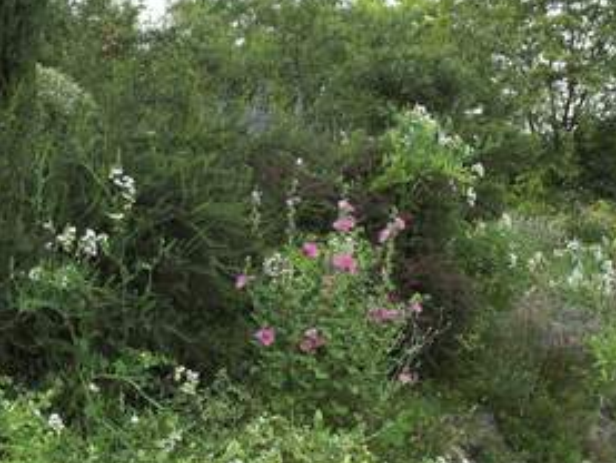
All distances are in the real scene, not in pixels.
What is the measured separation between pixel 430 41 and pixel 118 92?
39.1ft

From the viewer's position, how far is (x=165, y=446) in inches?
191

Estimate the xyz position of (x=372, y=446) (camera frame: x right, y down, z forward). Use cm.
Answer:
(34, 112, 623)

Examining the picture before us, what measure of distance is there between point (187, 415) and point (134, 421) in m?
0.64

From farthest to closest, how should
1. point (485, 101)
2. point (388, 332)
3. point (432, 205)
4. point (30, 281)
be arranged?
point (485, 101) → point (432, 205) → point (388, 332) → point (30, 281)

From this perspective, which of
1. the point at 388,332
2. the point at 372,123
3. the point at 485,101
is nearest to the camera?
the point at 388,332

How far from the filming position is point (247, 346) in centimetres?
639

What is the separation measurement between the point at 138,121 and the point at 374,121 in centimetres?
781

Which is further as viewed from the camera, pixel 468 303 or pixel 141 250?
pixel 468 303

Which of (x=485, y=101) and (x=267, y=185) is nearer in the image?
(x=267, y=185)

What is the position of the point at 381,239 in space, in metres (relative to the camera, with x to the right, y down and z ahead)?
(0.42, 0.05, 7.00)

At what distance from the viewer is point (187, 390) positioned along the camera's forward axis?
17.3 feet

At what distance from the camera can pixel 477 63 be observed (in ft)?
65.8

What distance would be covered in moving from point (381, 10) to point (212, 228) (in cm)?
1567

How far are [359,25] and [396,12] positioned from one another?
2702 mm

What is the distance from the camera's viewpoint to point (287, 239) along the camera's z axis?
7233 millimetres

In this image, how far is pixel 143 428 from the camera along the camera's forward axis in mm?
5145

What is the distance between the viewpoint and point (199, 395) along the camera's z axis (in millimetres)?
5860

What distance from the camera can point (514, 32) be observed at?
25.0 meters

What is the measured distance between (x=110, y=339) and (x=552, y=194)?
17.4 metres

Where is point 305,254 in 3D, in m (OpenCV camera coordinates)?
(-0.02, 0.13, 6.79)

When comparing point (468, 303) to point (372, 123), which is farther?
point (372, 123)

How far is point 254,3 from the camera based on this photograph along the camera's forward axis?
2318 centimetres
